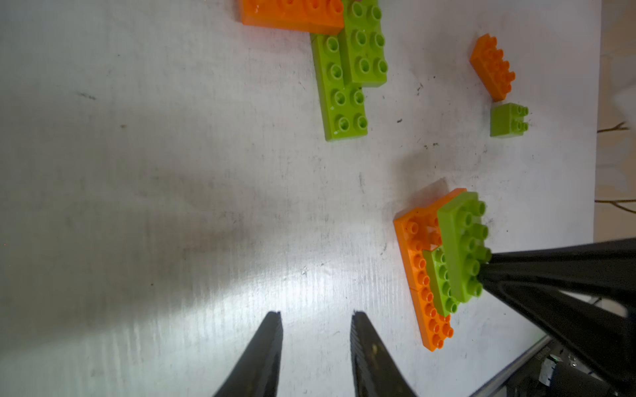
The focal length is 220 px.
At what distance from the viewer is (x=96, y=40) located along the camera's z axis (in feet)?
0.341

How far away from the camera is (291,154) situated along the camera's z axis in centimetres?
14.9

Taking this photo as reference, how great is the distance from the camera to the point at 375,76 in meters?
0.154

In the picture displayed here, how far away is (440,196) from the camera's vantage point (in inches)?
8.67

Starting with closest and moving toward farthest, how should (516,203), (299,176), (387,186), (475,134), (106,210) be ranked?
1. (106,210)
2. (299,176)
3. (387,186)
4. (475,134)
5. (516,203)

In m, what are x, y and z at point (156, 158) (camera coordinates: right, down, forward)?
(-0.083, -0.019, 0.116)

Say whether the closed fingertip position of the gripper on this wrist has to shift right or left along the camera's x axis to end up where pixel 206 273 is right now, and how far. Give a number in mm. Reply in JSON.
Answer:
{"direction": "left", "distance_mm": 64}

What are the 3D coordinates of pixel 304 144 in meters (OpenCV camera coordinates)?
(-0.008, -0.035, 0.153)

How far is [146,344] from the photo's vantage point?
11.7 cm

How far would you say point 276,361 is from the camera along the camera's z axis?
3.36 inches

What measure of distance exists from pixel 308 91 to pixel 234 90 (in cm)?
4.9

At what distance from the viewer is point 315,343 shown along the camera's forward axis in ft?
0.535

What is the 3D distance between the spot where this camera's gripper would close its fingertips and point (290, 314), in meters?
0.065

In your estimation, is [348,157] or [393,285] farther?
[393,285]

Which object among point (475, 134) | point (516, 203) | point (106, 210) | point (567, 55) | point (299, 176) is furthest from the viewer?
point (567, 55)

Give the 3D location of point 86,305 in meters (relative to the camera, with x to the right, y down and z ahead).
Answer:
(-0.110, 0.048, 0.106)

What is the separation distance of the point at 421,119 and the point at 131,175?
0.719 ft

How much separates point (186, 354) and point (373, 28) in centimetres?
22.4

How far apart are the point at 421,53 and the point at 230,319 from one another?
25.2 centimetres

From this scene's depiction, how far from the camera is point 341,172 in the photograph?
0.167m

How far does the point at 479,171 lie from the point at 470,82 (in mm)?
91

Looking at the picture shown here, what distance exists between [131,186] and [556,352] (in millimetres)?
580

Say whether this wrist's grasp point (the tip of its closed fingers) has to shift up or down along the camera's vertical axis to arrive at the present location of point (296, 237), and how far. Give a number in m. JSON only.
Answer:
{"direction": "up", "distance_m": 0.025}

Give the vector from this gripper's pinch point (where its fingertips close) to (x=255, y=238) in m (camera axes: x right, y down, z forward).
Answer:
(-0.038, -0.026, 0.045)

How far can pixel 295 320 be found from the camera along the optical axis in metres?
0.155

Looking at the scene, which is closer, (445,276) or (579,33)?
(445,276)

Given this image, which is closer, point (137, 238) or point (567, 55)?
point (137, 238)
